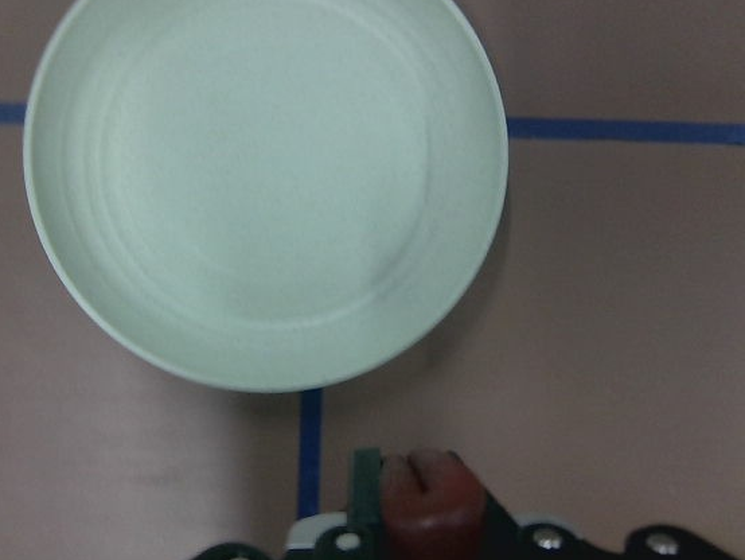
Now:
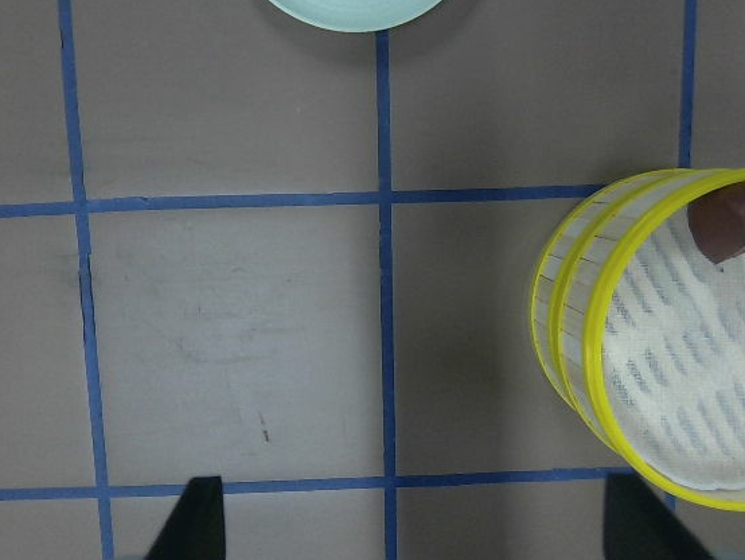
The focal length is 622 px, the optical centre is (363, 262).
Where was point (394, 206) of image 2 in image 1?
out of view
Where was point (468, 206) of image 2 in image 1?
out of view
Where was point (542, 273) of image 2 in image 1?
out of view
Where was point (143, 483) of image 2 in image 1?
out of view
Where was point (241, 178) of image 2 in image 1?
out of view
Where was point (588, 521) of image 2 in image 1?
out of view
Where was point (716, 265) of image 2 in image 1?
out of view
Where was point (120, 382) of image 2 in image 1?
out of view
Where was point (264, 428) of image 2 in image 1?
out of view
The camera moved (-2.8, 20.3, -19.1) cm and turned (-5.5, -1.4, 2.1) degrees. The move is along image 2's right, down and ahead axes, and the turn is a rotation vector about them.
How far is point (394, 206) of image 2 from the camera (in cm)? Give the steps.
In image 1: out of view, so can't triangulate
Depth ≈ 49.9 cm
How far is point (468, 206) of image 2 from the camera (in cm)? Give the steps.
In image 1: out of view, so can't triangulate
Depth ≈ 50.0 cm
